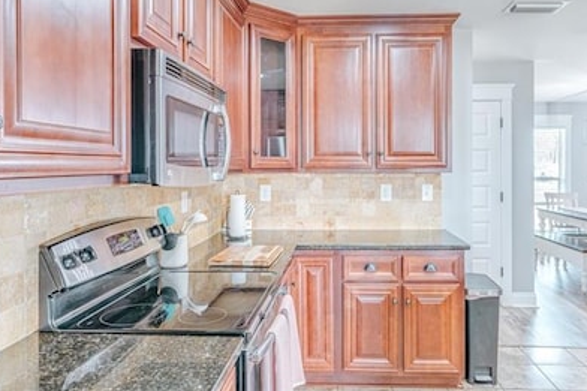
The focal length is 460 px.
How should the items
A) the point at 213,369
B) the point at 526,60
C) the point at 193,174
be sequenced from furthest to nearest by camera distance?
the point at 526,60 → the point at 193,174 → the point at 213,369

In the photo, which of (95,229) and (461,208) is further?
(461,208)

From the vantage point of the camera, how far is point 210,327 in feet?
4.48

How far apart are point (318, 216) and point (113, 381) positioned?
8.01 feet

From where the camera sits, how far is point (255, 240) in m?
2.98

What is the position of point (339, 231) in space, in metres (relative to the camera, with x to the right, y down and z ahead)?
(0.34, 0.26, 3.33)

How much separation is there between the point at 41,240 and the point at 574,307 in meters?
4.71

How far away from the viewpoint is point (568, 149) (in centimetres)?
759

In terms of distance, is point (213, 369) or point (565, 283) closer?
point (213, 369)

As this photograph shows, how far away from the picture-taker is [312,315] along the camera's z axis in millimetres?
2874

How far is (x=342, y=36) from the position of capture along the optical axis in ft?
10.2

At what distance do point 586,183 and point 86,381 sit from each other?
8518 mm

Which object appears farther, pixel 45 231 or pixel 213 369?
pixel 45 231

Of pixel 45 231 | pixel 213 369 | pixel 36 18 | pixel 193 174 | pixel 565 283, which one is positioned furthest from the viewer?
pixel 565 283

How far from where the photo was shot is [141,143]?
136 cm

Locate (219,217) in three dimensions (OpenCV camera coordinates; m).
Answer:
(-0.50, 0.15, 3.26)

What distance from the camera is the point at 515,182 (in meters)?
4.49

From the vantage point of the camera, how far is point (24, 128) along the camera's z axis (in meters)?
0.87

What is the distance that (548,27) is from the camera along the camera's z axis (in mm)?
3302

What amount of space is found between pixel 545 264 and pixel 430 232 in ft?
13.8

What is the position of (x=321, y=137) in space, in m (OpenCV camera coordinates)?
(0.20, -0.40, 3.13)

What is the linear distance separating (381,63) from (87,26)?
7.58 feet

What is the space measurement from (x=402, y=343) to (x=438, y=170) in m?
1.15
